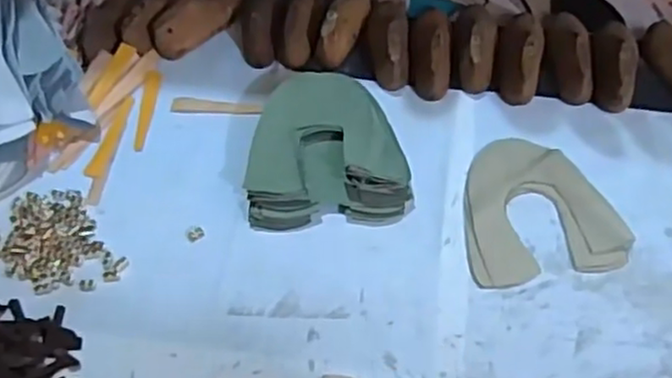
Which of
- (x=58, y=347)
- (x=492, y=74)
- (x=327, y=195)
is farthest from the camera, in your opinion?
(x=492, y=74)

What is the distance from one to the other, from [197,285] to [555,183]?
40.0 centimetres

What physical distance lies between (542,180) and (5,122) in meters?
0.590

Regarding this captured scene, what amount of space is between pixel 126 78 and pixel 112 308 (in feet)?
1.000

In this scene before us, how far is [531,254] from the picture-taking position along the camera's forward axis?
0.694m

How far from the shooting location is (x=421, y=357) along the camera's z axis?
0.643 metres

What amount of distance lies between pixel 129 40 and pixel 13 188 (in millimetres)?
225

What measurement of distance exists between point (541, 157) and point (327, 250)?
0.871ft

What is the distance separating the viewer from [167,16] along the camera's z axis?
0.833 m

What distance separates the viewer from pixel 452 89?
31.92 inches

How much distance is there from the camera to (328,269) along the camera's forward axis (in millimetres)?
690

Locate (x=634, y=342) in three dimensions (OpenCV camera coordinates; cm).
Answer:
(28.7, 14.8, 64.4)

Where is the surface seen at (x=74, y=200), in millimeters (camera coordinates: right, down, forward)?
(-292, 13, 749)

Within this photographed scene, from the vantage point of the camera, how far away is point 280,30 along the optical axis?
83.7 centimetres

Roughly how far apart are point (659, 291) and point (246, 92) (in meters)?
0.513

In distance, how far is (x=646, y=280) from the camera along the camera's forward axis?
2.220 feet

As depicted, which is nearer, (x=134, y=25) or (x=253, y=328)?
(x=253, y=328)

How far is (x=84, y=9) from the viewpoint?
874 mm

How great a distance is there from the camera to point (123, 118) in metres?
0.806

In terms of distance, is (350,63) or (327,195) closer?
(327,195)

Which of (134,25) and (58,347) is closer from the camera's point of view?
(58,347)

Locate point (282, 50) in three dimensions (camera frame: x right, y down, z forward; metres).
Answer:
(-0.067, -0.172, 0.832)

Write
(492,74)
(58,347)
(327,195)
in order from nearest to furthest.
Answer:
(58,347), (327,195), (492,74)
